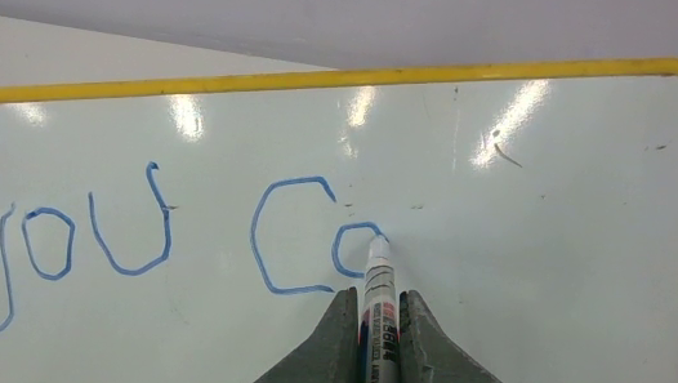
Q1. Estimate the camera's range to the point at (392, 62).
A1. 596 mm

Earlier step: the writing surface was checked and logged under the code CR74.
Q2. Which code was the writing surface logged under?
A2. CR74

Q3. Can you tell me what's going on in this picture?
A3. A gripper is holding a pen against a shiny white board and writing large blue letters. The word "you" is on the left, and a capital C followed by a partly drawn letter is to its right. A yellow strip runs along the board's upper edge.

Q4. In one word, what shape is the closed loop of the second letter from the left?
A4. Oval

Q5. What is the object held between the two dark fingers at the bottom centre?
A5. A marker pen

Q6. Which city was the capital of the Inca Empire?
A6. Cusco was the capital of the Inca Empire.

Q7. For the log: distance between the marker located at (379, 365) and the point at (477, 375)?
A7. 28 mm

